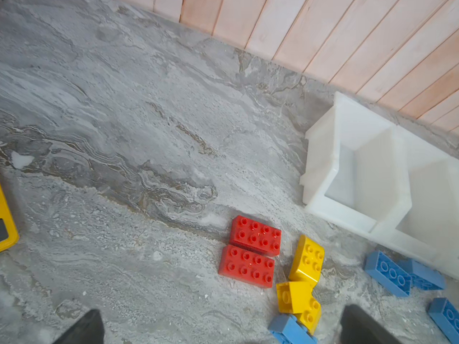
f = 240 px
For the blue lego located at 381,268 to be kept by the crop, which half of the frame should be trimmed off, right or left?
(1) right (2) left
(2) left
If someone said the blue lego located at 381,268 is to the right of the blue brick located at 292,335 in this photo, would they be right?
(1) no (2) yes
(2) yes
